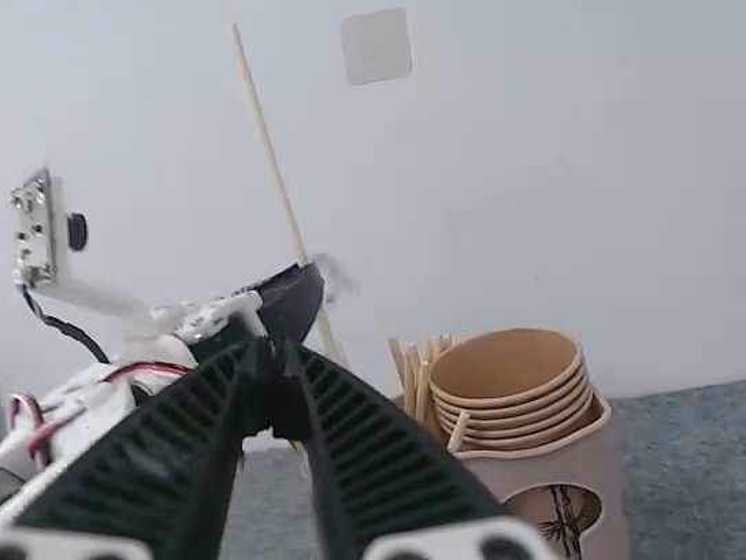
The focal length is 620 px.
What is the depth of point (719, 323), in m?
0.536
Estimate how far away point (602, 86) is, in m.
0.499
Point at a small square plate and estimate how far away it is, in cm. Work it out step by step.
Pixel: (377, 47)
Opposite edges: (342, 52), (410, 41)
Size in pixels = √((410 − 342)² + (52 − 41)²) = 69 px
True size ≈ 5.6 cm
Depth = focal length × true size ÷ size in pixels = 620 × 5.6 ÷ 69 = 50.3 cm
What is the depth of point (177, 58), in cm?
53.7
